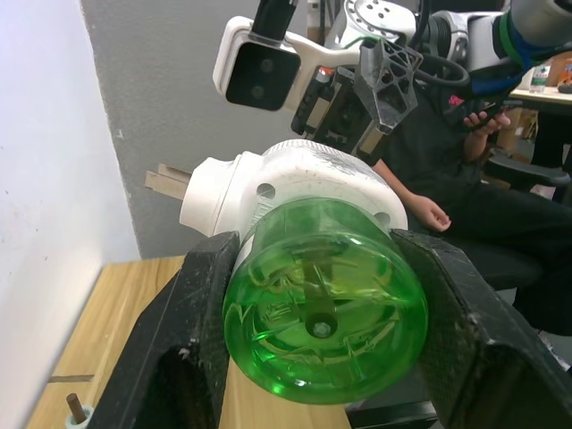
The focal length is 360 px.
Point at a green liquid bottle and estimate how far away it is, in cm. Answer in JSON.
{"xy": [324, 308], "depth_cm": 7.2}
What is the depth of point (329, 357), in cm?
7.6
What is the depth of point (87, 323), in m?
0.443
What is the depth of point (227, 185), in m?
0.107
